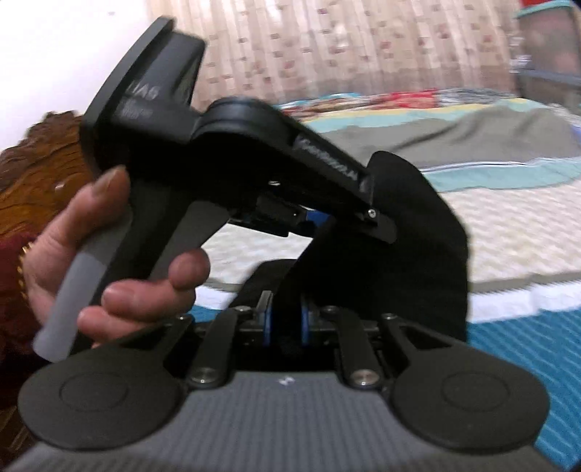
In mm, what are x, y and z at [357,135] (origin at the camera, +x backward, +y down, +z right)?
(-689, -265, 200)

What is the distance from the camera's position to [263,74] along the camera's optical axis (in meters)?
1.29

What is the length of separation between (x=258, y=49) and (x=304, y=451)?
1569 millimetres

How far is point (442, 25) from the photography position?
31.78 inches

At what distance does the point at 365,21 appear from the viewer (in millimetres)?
949

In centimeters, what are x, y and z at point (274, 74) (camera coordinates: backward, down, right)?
(-126.6, -84.4, -4.7)

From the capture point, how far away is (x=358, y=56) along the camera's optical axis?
1080 mm

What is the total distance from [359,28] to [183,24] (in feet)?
3.50

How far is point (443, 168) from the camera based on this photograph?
1.624 ft

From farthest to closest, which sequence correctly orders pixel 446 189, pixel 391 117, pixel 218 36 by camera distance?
pixel 218 36 > pixel 391 117 > pixel 446 189

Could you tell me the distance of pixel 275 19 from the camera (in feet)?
3.54

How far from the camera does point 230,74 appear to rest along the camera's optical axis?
1361mm

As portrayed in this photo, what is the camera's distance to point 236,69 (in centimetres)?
132.7

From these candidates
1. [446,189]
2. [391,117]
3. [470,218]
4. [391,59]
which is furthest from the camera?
[391,59]

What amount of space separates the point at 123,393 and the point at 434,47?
145.1cm

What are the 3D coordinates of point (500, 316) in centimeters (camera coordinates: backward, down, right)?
(-19.6, 8.3, 21.5)

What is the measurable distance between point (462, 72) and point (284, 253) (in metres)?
1.26

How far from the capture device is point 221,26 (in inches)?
46.84

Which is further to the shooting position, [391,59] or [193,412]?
[391,59]

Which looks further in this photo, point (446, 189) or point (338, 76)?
point (338, 76)

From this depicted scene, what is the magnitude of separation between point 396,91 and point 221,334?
139.7 centimetres

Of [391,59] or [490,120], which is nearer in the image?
[490,120]

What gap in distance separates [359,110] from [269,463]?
905mm
